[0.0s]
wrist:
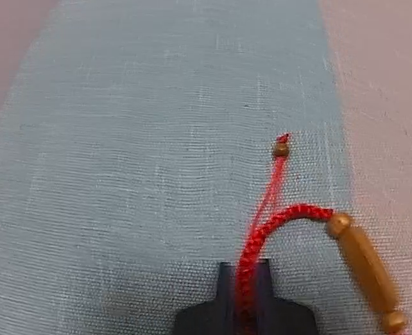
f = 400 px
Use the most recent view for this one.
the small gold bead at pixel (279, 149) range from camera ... 14 cm
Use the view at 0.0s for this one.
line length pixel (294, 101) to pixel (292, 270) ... 7 cm
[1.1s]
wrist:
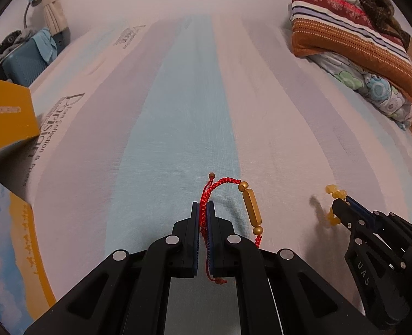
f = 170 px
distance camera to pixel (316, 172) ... 20 cm
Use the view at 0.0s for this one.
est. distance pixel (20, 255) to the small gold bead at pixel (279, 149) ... 10 cm
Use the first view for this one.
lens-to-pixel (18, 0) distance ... 21 cm
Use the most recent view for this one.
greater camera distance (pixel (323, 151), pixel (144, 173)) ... pixel (323, 151)
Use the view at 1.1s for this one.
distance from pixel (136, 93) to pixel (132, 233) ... 26 cm
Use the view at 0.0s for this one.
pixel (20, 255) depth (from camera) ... 12 cm
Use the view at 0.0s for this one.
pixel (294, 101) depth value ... 15 cm
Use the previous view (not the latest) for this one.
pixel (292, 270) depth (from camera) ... 11 cm
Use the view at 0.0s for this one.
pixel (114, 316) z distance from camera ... 11 cm
